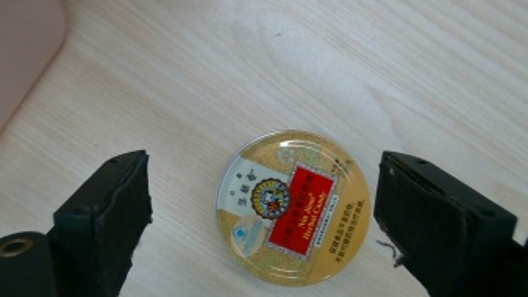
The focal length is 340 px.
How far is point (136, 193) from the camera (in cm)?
8.5
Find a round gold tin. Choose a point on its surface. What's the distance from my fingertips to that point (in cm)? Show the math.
Where the fingertips would meet: at (259, 169), depth: about 11.2 cm
Round gold tin: at (294, 205), depth: about 15.2 cm
Forward = object depth - fingertip depth = 15.2 - 11.2 = 4.0 cm
Right of the fingertips: about 1.9 cm
Down from the fingertips: about 1.8 cm
Straight-line distance = sqrt(forward^2 + right^2 + down^2) = sqrt(4.0^2 + 1.9^2 + 1.8^2) = 4.8 cm
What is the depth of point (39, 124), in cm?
17.1
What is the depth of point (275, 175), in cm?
15.2
